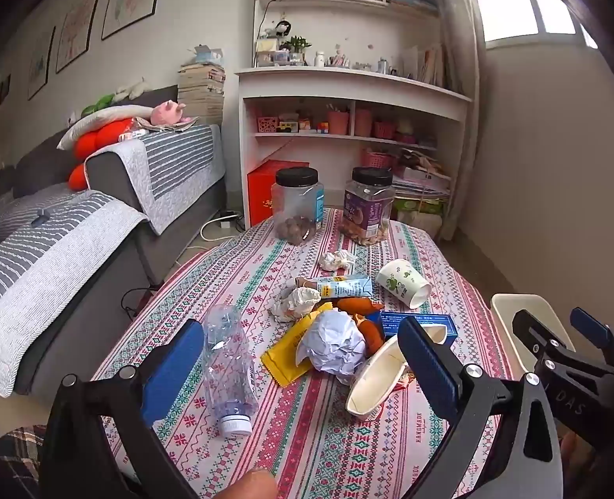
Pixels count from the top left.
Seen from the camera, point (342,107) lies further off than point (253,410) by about 86.8cm.
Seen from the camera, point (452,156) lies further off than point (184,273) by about 51.5cm.
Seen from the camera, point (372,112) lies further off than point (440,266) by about 62.4cm.
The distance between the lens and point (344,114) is 106.9cm.
